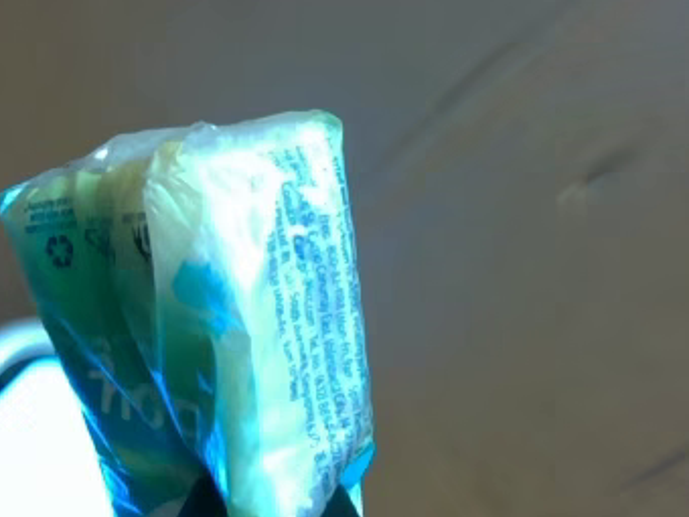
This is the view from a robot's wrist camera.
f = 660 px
- Who is nearer to the camera, point x=19, y=422 or point x=225, y=213?
- point x=225, y=213
- Give me the direct distance from point x=225, y=213 to point x=321, y=185.
- 1.7 centimeters
- How far from the camera would you say point x=379, y=473 is?
- 24.7 centimeters
- Is it point x=556, y=351 or point x=319, y=483 that's closer to the camera?
- point x=319, y=483
- Please report the distance between the lens and point x=321, y=185.
- 8.7 centimeters
